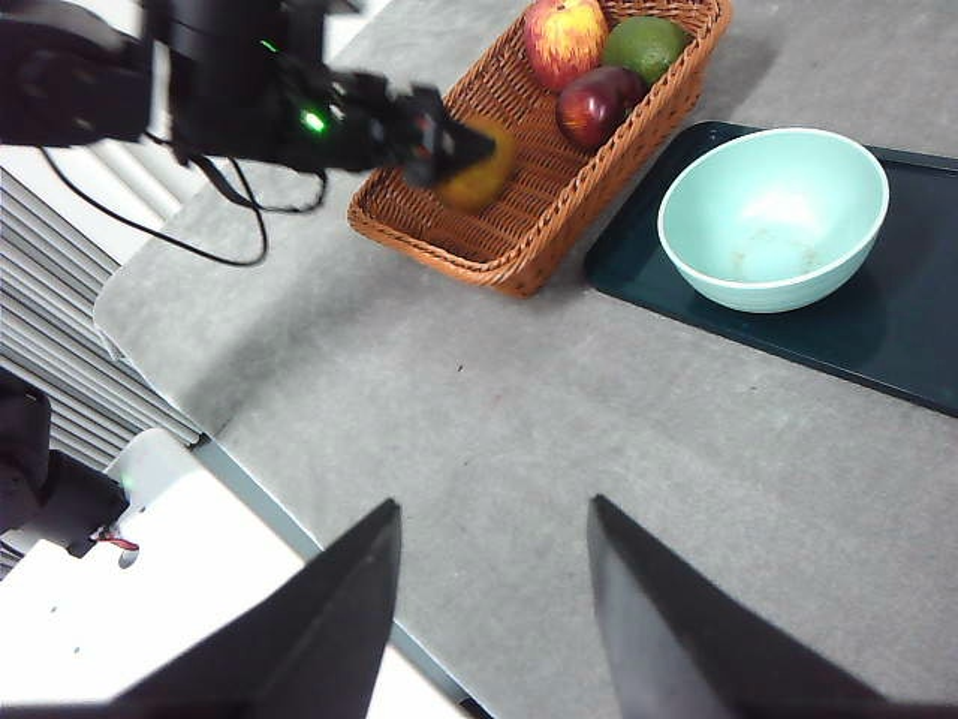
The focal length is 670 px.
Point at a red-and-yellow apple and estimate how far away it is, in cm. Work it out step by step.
Position in the image: (566, 30)
Edge pixels: (526, 45), (602, 45)
Apparent span = 602 − 526 = 76 px
True span ≈ 6.1 cm
Distance from the camera = focal length × true span ÷ apparent span = 670 × 6.1 ÷ 76 = 53.8 cm
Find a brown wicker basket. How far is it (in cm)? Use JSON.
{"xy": [457, 240], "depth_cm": 54.6}
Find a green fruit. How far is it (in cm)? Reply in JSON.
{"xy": [644, 45], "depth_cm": 49.8}
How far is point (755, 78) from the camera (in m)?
0.525
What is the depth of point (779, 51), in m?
0.530
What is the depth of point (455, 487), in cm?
43.0
